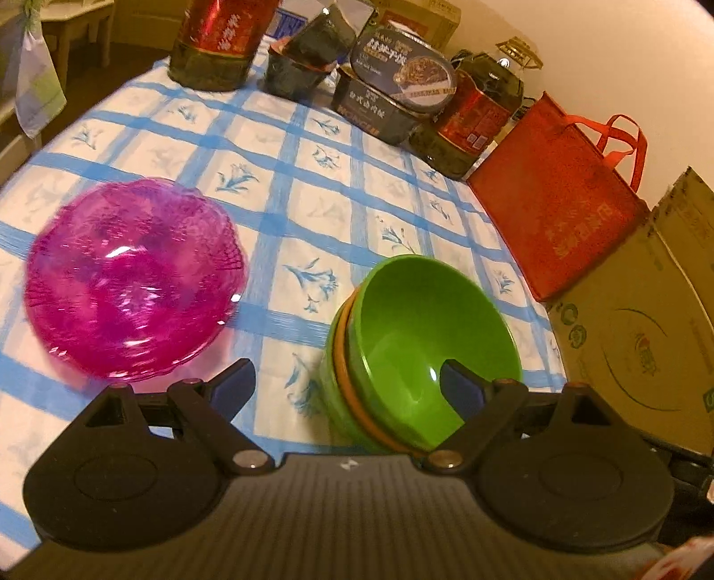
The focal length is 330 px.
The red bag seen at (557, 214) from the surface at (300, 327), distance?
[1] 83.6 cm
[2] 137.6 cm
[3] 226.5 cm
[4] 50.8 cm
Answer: 4
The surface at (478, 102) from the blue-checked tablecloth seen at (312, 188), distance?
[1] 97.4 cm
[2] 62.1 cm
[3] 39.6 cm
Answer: 3
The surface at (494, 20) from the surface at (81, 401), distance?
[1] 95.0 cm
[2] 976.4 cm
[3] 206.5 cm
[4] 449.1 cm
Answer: 3
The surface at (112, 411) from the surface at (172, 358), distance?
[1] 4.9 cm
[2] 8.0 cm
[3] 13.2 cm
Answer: 3
